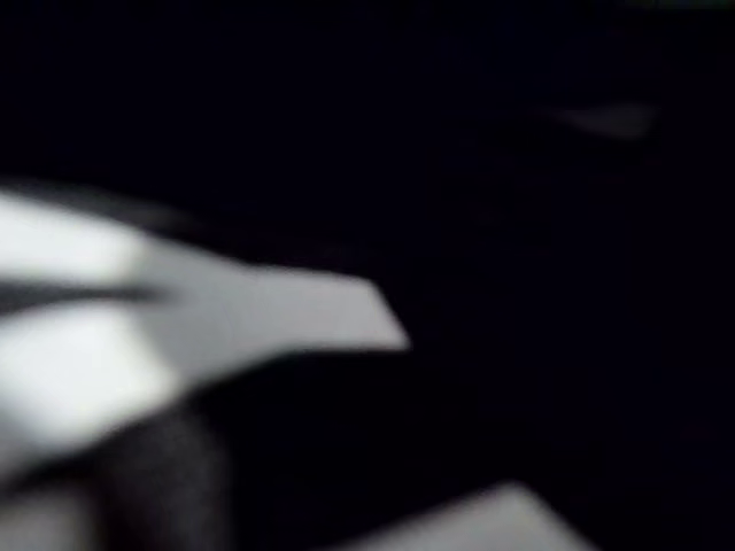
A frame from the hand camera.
Question: I'd like the distance from the camera to point [175, 521]. (Unit: centimeters) Tell me briefly.
Answer: 8.4 centimeters or so.

Question: I'd like the distance from the camera to point [89, 458]. (Unit: centimeters) Tell me briefly.
Answer: 8.3 centimeters or so.

Question: I'd like the distance from the camera to point [31, 460]. (Unit: centimeters) Tell me briefly.
Answer: 10.5 centimeters or so.

Question: I'd like the distance from the camera to point [213, 503]. (Unit: centimeters) Tell me briefly.
Answer: 9.2 centimeters or so.

